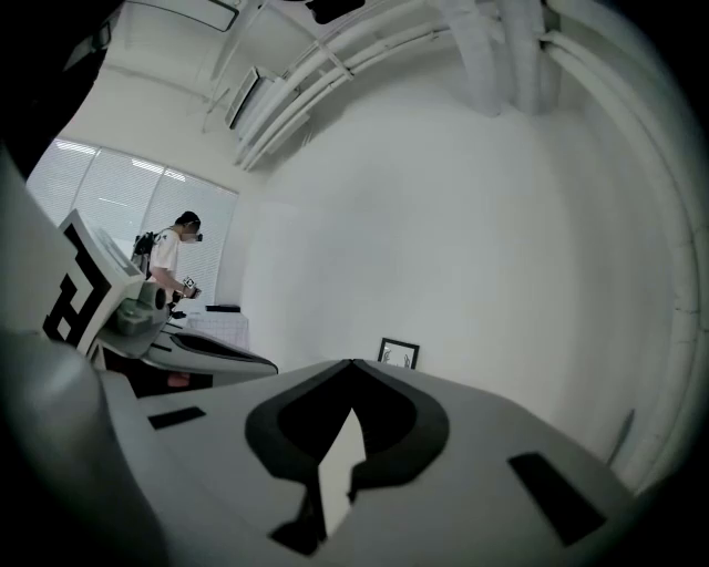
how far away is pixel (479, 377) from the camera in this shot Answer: 0.406 m
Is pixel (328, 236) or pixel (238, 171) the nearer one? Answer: pixel (328, 236)
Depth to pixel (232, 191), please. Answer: 1.833 m
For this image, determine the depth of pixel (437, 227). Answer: 0.572 m
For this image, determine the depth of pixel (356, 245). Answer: 0.801 m
